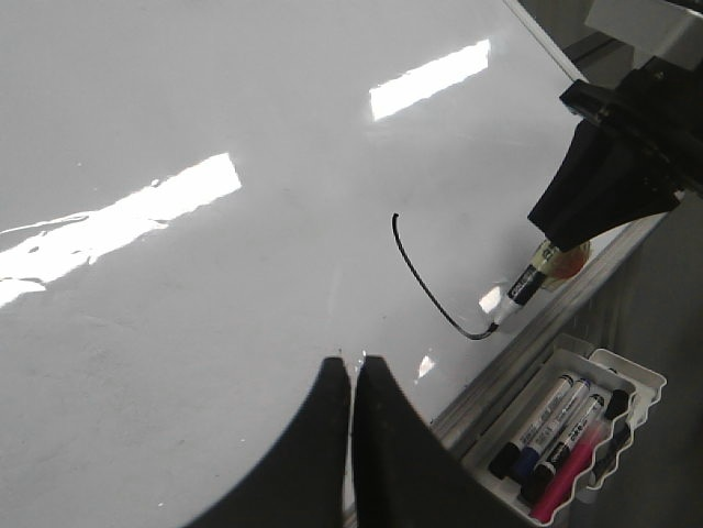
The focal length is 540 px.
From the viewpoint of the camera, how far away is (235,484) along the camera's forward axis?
267 mm

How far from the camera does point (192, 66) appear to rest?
1.179ft

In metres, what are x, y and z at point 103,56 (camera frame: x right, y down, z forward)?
(-0.151, -0.113, 0.333)

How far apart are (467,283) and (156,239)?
21.1 cm

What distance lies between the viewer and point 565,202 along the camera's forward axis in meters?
0.36

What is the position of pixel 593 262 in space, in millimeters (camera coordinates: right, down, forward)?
(207, 17, 467)

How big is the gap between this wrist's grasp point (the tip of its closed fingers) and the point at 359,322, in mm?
221

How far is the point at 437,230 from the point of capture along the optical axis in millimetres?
395

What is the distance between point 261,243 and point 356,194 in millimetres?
82

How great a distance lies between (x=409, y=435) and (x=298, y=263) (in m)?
0.26

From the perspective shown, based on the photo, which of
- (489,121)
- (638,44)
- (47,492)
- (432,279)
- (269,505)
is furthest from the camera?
(489,121)

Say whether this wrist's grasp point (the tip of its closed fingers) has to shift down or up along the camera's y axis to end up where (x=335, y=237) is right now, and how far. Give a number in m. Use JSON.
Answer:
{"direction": "up", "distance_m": 0.036}

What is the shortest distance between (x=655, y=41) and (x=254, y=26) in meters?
0.26

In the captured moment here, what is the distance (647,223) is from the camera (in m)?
0.52

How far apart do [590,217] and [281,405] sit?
22.1 cm

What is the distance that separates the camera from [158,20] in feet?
1.19

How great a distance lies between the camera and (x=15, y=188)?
11.03 inches

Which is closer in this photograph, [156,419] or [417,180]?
[156,419]

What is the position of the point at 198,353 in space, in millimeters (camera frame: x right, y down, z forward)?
(-81, 59, 286)

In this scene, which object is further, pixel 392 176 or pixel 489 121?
pixel 489 121

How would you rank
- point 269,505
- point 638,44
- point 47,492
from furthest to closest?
point 638,44, point 47,492, point 269,505

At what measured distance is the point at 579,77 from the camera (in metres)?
0.58

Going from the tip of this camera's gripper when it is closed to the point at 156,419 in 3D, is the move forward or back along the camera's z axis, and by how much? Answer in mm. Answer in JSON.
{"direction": "forward", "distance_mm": 148}

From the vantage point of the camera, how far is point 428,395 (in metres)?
0.34

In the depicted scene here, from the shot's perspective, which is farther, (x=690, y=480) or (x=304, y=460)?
(x=690, y=480)

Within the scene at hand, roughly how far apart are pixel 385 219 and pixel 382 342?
0.09 meters

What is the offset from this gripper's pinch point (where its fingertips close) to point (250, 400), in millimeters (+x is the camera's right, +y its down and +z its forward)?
(-53, 51, 171)
